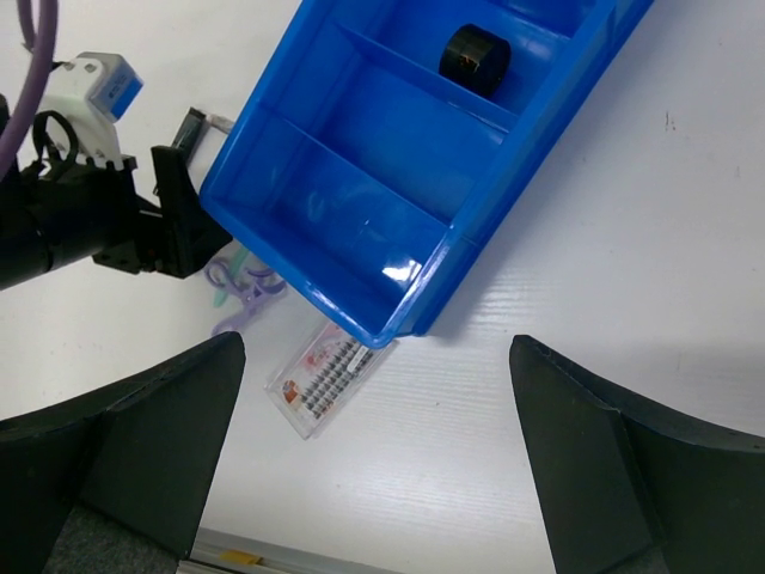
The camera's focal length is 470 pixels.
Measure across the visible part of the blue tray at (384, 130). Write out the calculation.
Real size ≈ 20.5 cm
Edge pixels: (291, 24), (525, 184)
Apparent size = √((525 - 291)² + (184 - 24)²) = 283 px
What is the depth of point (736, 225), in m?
0.296
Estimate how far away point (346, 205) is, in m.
0.403
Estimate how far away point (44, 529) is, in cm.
6.7
